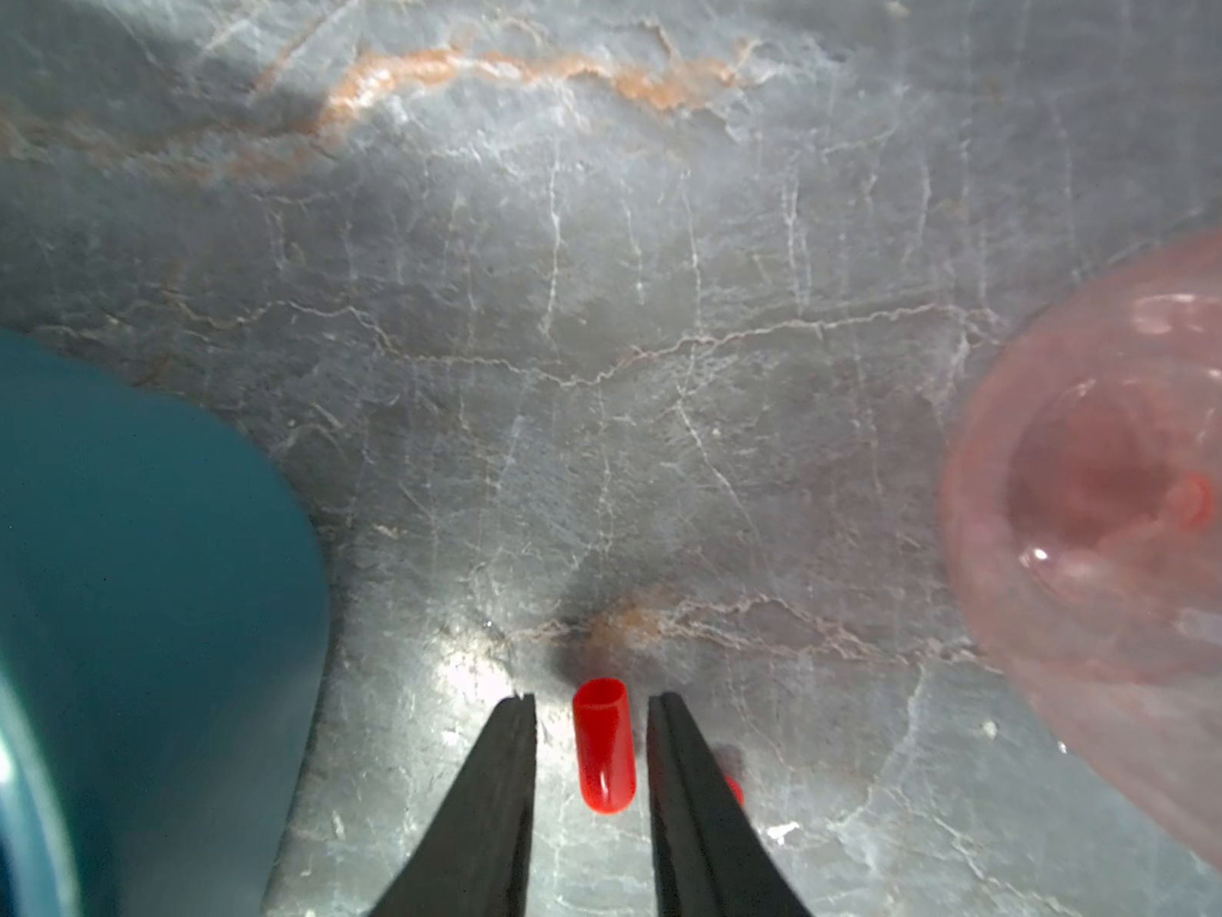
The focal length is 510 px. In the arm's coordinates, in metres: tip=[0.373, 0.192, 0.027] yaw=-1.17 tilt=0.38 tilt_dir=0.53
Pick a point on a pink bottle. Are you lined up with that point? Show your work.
Pink bottle: pixel (1138, 479)
Where the gripper would land: (595, 718)
Offset right in the picture ≈ 0.100 m
Offset up in the picture ≈ 0.046 m
Picture right, in the arm's axes = (cos(yaw), sin(yaw)) = (cos(-1.17), sin(-1.17)) = (0.390, -0.921)
Picture up, in the arm's axes = (-sin(yaw), cos(yaw)) = (0.921, 0.390)
Move = offset right × picture right + offset up × picture up = 0.100 × (0.390, -0.921) + 0.046 × (0.921, 0.390) = (0.081, -0.074) m
Target = tip + move = (0.373, 0.192) + (0.081, -0.074) = (0.454, 0.118) m
Distance to move = √(0.081² + (-0.074)²) = 0.110 m
Lined up (within 0.02 m)? 0.110 ≥ 0.02, so no
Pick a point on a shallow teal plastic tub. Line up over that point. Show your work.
Shallow teal plastic tub: pixel (99, 581)
Where the gripper would land: (595, 718)
Offset right in the picture ≈ -0.052 m
Offset up in the picture ≈ 0.039 m
Picture right, in the arm's axes = (cos(yaw), sin(yaw)) = (cos(-1.17), sin(-1.17)) = (0.390, -0.921)
Picture up, in the arm's axes = (-sin(yaw), cos(yaw)) = (0.921, 0.390)
Move = offset right × picture right + offset up × picture up = -0.052 × (0.390, -0.921) + 0.039 × (0.921, 0.390) = (0.016, 0.063) m
Target = tip + move = (0.373, 0.192) + (0.016, 0.063) = (0.389, 0.255) m
Distance to move = √(0.016² + 0.063²) = 0.065 m
Lined up before moving (within 0.02 m)? 0.065 ≥ 0.02, so no
